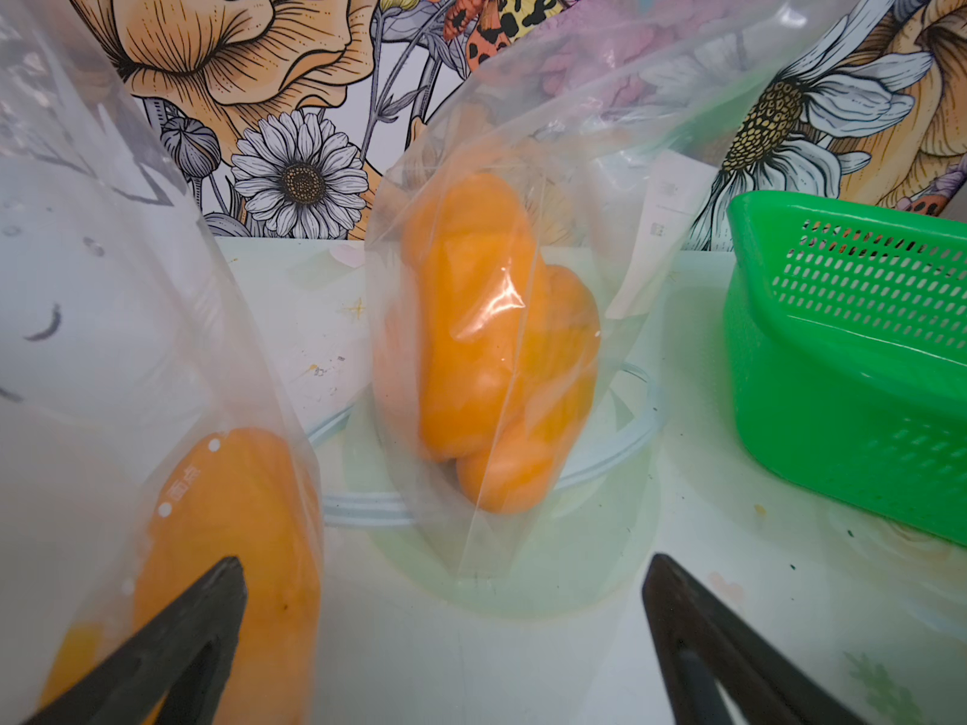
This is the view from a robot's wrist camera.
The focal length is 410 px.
Calculate the end-effector-frame translation, excluding approach, that aligns the gripper with the bag seen at (x=488, y=240). (in centimeters) Round it. Don't use digits.
Answer: right: two centimetres, up: five centimetres
how far do the fingers have to go forward to get to the bag seen at (x=488, y=240)
(in centimeters) Round it. Don't use digits.
Answer: ten centimetres
